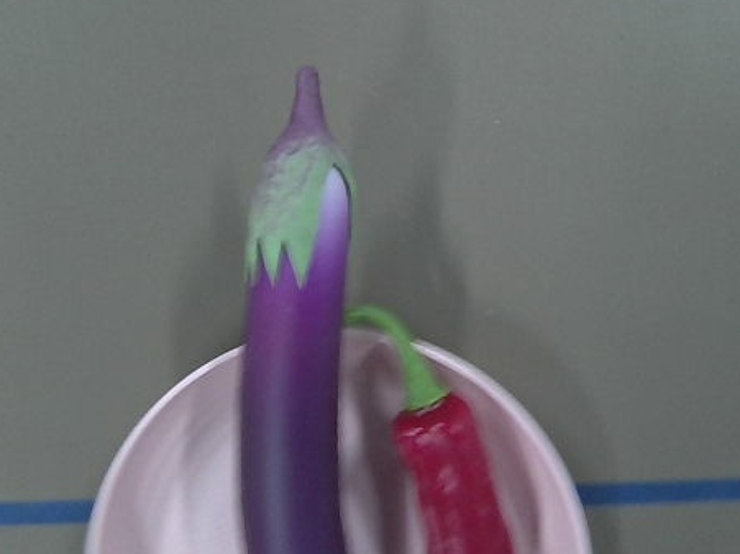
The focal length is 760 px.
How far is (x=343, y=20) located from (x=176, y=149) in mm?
95

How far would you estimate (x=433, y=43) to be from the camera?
33.9 centimetres

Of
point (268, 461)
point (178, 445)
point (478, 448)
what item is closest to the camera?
point (268, 461)

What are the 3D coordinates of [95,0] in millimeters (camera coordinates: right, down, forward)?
(-124, -125, 338)

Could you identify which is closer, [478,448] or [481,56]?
[478,448]

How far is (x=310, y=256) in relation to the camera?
0.27 meters

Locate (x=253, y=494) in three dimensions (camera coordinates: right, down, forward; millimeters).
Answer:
(-43, 81, 287)

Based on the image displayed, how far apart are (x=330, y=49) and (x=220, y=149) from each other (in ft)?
0.22

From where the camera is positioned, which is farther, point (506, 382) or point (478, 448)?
point (506, 382)

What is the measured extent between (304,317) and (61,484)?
0.497ft

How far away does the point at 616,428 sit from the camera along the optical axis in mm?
340

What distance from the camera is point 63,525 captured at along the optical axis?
13.34 inches

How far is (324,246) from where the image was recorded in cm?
26.9

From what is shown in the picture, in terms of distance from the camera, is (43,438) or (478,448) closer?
(478,448)

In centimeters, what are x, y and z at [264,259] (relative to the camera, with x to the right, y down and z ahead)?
(-3.7, -0.6, 27.1)

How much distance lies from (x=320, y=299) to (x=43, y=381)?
0.485 feet

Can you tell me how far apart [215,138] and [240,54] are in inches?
1.55

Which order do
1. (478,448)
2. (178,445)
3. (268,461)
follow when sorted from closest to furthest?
(268,461), (478,448), (178,445)

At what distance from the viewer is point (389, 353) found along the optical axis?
1.046ft

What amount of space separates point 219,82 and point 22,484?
0.648ft

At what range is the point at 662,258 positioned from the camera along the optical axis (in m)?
0.34

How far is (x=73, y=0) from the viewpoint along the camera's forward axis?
1.110 ft

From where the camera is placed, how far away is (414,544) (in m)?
0.34
